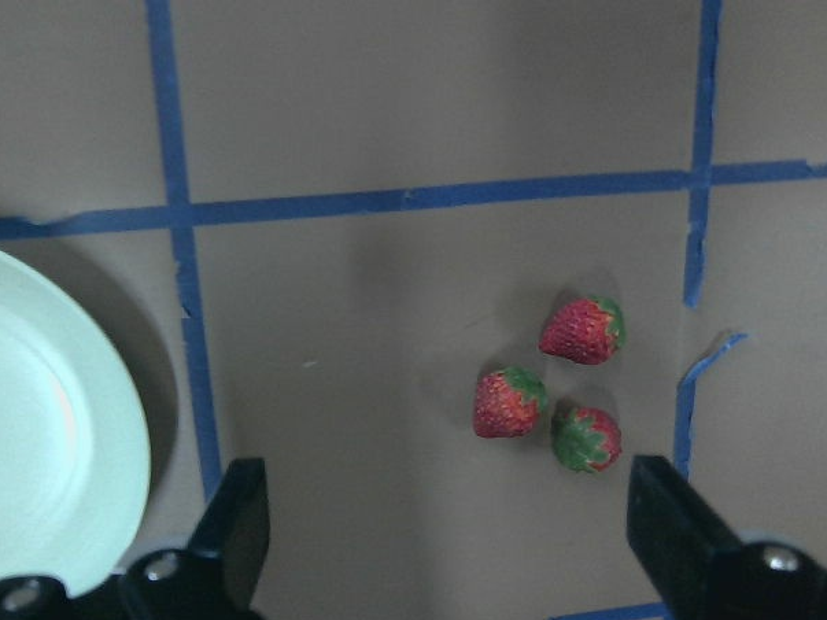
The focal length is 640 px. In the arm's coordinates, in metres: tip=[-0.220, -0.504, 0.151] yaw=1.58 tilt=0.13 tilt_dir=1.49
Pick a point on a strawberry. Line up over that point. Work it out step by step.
Strawberry: pixel (586, 332)
Where the gripper would land: (393, 343)
Error right in the image ≈ 0.083 m
Error up in the image ≈ 0.008 m
Image right, in the arm's axes = (cos(yaw), sin(yaw)) = (cos(1.58), sin(1.58)) = (-0.009, 1.000)
Image up, in the arm's axes = (-sin(yaw), cos(yaw)) = (-1.000, -0.009)
Move = error right × image right + error up × image up = 0.083 × (-0.009, 1.000) + 0.008 × (-1.000, -0.009) = (-0.009, 0.083) m
New position = tip + move = (-0.220, -0.504) + (-0.009, 0.083) = (-0.229, -0.421) m
Length of the move = √((-0.009)² + 0.083²) = 0.083 m
Lined up already (within 0.02 m)? 0.083 ≥ 0.02, so no
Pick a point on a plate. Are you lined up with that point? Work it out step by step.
Plate: pixel (50, 438)
Where the gripper would land: (393, 343)
Error right in the image ≈ -0.154 m
Error up in the image ≈ -0.034 m
Image right, in the arm's axes = (cos(yaw), sin(yaw)) = (cos(1.58), sin(1.58)) = (-0.009, 1.000)
Image up, in the arm's axes = (-sin(yaw), cos(yaw)) = (-1.000, -0.009)
Move = error right × image right + error up × image up = -0.154 × (-0.009, 1.000) + (-0.034) × (-1.000, -0.009) = (0.035, -0.154) m
New position = tip + move = (-0.220, -0.504) + (0.035, -0.154) = (-0.185, -0.658) m
Length of the move = √(0.035² + (-0.154)²) = 0.158 m
Lined up (within 0.02 m)? 0.158 ≥ 0.02, so no
